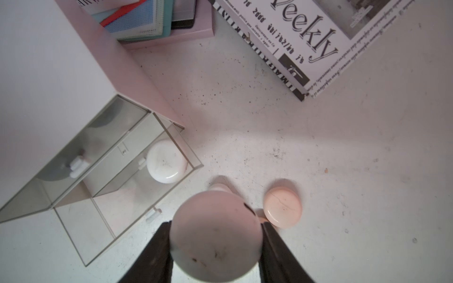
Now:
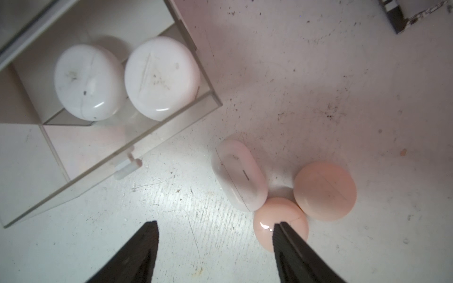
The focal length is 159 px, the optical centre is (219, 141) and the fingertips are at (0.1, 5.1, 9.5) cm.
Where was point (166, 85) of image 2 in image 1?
[170, 165]
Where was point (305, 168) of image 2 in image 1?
[267, 193]
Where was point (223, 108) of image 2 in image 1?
[208, 162]
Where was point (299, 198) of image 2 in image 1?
[267, 215]
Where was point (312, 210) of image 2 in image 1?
[277, 222]
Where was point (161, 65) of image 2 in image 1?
[166, 155]
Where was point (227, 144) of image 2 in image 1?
[214, 187]
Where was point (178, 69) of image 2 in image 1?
[176, 156]
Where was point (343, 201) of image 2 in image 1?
[293, 211]
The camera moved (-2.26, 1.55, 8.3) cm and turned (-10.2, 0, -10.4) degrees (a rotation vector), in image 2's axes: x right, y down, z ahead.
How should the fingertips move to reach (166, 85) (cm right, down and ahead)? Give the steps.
Same point in image 1: (170, 165)
Lens distortion: small, but non-square pixels can throw off triangulation
Depth by eye ≈ 9.7 cm
Right of the camera ≈ -3.2 cm
Down from the camera ≈ -3.2 cm
Offset = (right, down, depth) - fingertips = (-3.2, -3.2, 9.7) - (0.1, 5.1, 9.5) = (-3.3, -8.3, 0.2) cm
Would the fingertips close on that exact spot? no
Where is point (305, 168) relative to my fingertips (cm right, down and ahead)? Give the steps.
Same point in image 1: (267, 193)
Lens distortion: small
Corrected for the turn = (267, 193) rotated by (10.2, 0, 10.4) degrees = (258, 171)
Shift in x = 258 - 305 = -47 px
Pixels from centre = 258 - 219 = 39 px
Depth = (focal length * move right - pixels from centre * move ahead) / shift = (159 * (-2.26) - 39 * 8.3) / (-47) = (-359.34 - 323.7) / (-47) = -683.04 / (-47) = 14.5 cm
Right of the camera = (x - centre x) * depth / focal length = (305 - 219) * 14.5 / 159 = 7.8 cm
Down from the camera = (y - centre y) * depth / focal length = (168 - 141) * 14.5 / 159 = 2.5 cm
Offset = (right, down, depth) - fingertips = (7.8, 2.5, 14.5) - (0.1, 5.1, 9.5) = (7.7, -2.6, 5.0) cm
Would the fingertips close on that exact spot? no
